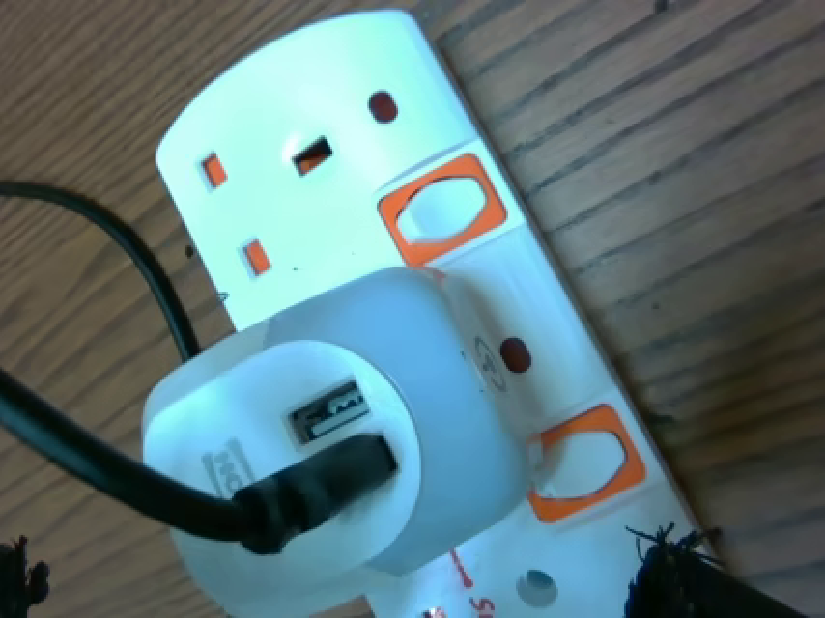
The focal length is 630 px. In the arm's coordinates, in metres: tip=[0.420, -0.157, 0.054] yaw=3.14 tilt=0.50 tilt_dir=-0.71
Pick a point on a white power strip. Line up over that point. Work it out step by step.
White power strip: at (337, 180)
Spot straight below the gripper: (339, 567)
Gap right in the image ≈ -0.015 m
Gap up in the image ≈ 0.064 m
Image right, in the arm's axes = (cos(yaw), sin(yaw)) = (cos(3.14), sin(3.14)) = (-1.000, 0.002)
Image up, in the arm's axes = (-sin(yaw), cos(yaw)) = (-0.002, -1.000)
Move = gap right × image right + gap up × image up = -0.015 × (-1.000, 0.002) + 0.064 × (-0.002, -1.000) = (0.015, -0.064) m
Goal = tip + move = (0.420, -0.157) + (0.015, -0.064) = (0.435, -0.221) m
Distance to move = √(0.015² + (-0.064)²) = 0.066 m
Lined up before the move (within 0.02 m)? 0.066 ≥ 0.02, so no
